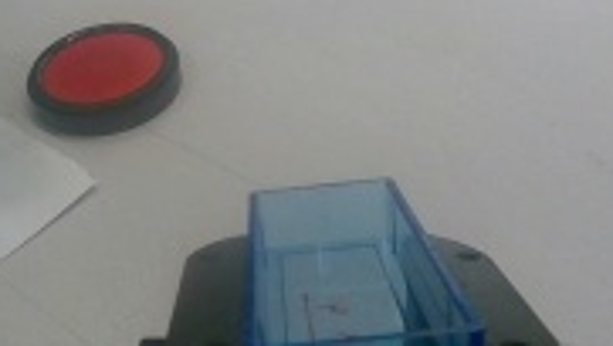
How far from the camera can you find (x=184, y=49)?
0.36 meters

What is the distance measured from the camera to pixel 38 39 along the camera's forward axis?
378 millimetres

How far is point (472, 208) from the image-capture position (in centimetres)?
27.4

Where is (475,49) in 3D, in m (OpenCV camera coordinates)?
(0.076, -0.055, 0.347)

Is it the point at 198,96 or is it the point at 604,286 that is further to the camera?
the point at 198,96

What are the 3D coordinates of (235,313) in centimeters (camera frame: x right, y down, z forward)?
(-0.8, 1.7, 8.6)

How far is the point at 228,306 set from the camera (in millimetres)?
88

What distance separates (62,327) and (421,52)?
20.2 centimetres

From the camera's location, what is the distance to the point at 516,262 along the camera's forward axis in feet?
0.83

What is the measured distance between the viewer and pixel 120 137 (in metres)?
0.32

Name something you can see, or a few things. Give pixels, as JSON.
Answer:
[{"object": "clear blue cap", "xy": [357, 310]}]

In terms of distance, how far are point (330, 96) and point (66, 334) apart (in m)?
0.15

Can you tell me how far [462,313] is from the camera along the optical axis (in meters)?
0.08

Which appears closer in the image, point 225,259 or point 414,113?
point 225,259

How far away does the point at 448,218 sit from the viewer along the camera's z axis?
271 mm

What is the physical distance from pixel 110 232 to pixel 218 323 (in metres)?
0.20

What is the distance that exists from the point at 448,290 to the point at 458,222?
188 millimetres

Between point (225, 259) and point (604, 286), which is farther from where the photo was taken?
point (604, 286)
